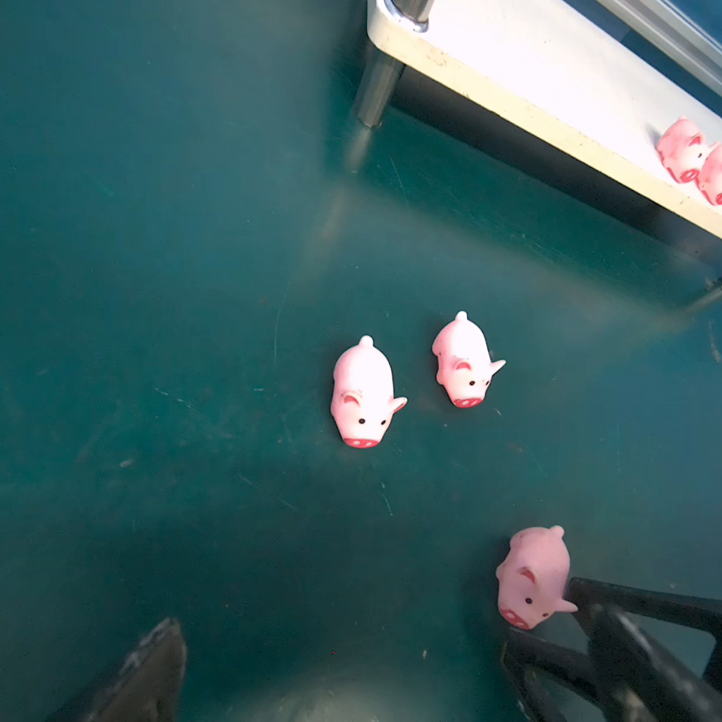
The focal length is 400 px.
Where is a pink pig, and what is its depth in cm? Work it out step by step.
Position in the image: (535, 567)
Endpoints: (499, 583), (569, 572)
Size in the image = sqrt((569 - 499)**2 + (583 - 572)**2) = 71 px
Physical size ~ 3.5 cm
Depth = focal length * physical size / size in the image = 400 * 3.5 / 71 = 19.7 cm
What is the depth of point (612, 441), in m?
0.29
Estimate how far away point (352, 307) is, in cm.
23.5
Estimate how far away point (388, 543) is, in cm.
19.6
